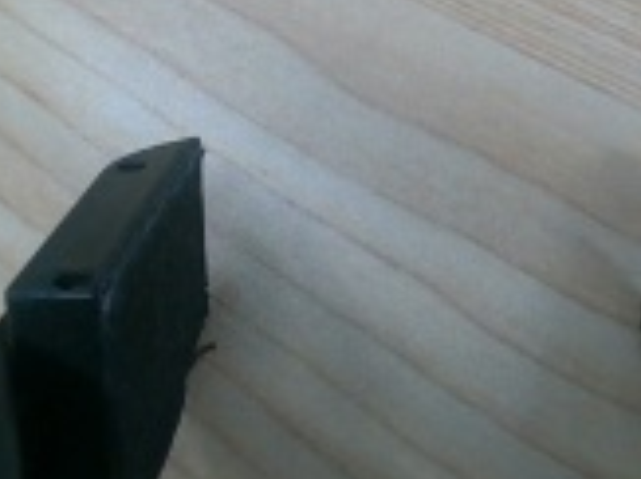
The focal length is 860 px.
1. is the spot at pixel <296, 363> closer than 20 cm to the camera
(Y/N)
Y.
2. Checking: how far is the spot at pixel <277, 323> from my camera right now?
11.0 cm.
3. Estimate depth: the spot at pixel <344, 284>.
11.1 cm.
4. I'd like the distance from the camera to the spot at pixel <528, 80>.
12.3 cm.
